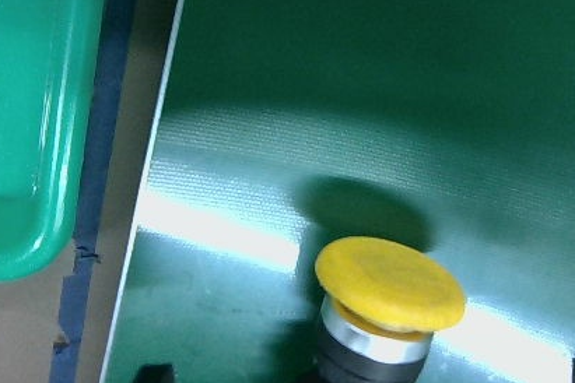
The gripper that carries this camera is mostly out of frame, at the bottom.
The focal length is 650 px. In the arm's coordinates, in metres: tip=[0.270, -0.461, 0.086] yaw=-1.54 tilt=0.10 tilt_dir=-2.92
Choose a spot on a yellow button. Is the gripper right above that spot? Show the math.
Yellow button: at (381, 280)
Where the gripper would land: (367, 368)
Error right in the picture ≈ 0.004 m
Error up in the picture ≈ 0.023 m
Picture right, in the arm's axes = (cos(yaw), sin(yaw)) = (cos(-1.54), sin(-1.54)) = (0.031, -1.000)
Picture up, in the arm's axes = (-sin(yaw), cos(yaw)) = (1.000, 0.031)
Move = error right · picture right + error up · picture up = 0.004 · (0.031, -1.000) + 0.023 · (1.000, 0.031) = (0.023, -0.003) m
Target = tip + move = (0.270, -0.461) + (0.023, -0.003) = (0.293, -0.464) m
Length of the move = √(0.023² + (-0.003)²) = 0.023 m
Lined up (within 0.02 m)? 0.023 ≥ 0.02, so no
